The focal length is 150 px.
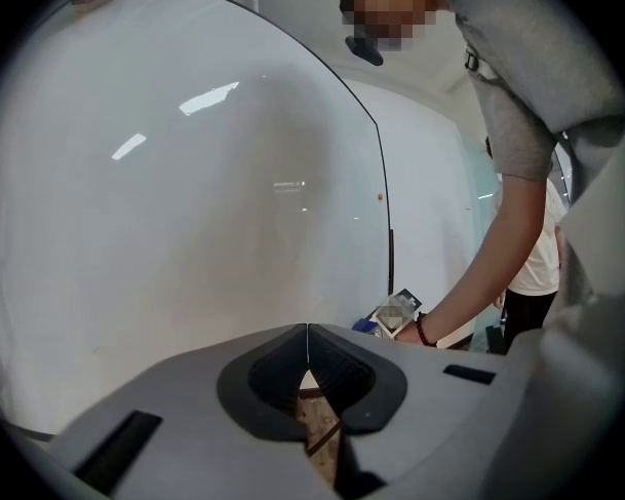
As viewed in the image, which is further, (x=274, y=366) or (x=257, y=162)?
(x=257, y=162)

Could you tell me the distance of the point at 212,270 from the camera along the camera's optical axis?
18.2 centimetres

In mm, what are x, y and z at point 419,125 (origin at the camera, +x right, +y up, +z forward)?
(953, 1108, 986)

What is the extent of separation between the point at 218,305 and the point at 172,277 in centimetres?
6.9

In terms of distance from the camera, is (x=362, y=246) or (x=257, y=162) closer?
(x=257, y=162)

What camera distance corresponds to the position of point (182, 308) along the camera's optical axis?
0.497 ft

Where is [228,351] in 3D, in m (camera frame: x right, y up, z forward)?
(-0.041, -0.050, 0.063)

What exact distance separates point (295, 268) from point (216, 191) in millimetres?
180

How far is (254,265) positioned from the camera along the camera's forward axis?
8.88 inches

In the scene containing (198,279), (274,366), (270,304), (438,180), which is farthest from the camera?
(438,180)

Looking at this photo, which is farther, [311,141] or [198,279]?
[311,141]

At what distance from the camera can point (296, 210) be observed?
0.283 metres

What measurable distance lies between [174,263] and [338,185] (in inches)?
14.88

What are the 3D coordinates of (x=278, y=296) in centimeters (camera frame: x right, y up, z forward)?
(-5.8, -8.0, 25.7)

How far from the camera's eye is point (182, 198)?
0.149 metres

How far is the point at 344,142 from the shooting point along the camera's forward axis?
414 mm

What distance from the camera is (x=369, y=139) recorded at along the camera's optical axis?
57.8 cm

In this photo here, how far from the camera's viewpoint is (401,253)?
954 millimetres

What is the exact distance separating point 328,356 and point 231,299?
17.2cm

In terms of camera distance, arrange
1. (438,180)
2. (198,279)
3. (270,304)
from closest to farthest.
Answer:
(198,279)
(270,304)
(438,180)

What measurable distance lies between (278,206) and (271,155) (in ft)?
0.305

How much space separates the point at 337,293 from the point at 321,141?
1.260 ft

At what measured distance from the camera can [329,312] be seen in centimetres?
35.8
